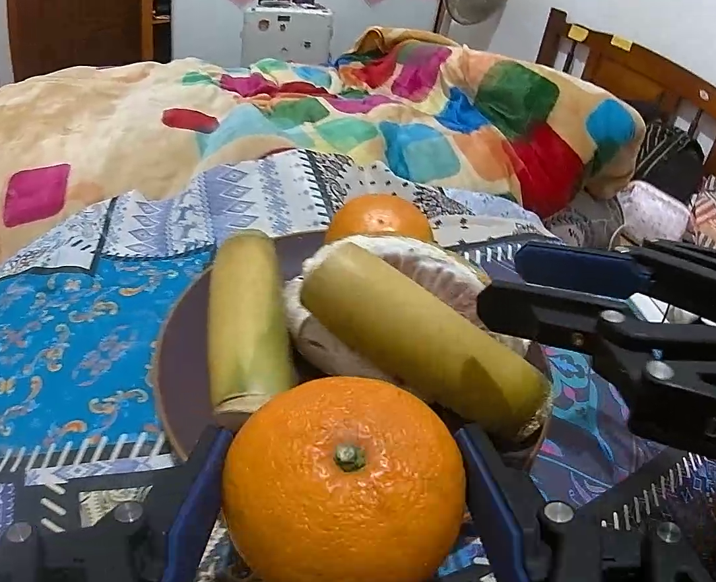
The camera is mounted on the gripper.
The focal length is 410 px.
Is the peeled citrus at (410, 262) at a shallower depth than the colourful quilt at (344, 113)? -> Yep.
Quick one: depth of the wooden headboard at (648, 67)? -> About 96.6 centimeters.
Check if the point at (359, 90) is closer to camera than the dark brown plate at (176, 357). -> Nope.
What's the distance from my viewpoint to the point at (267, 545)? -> About 7.5 centimeters.
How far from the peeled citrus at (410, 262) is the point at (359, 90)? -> About 87.6 centimeters.
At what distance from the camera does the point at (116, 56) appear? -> About 177.5 centimeters.
